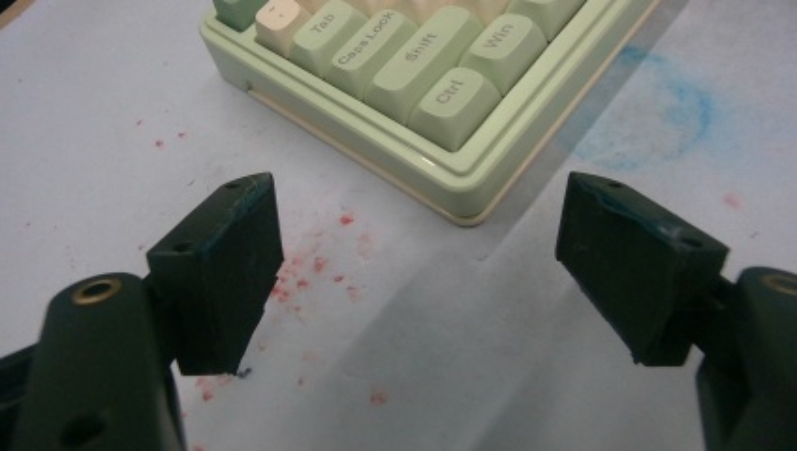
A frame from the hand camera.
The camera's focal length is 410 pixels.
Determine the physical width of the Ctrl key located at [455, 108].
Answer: Roughly 2.2 cm.
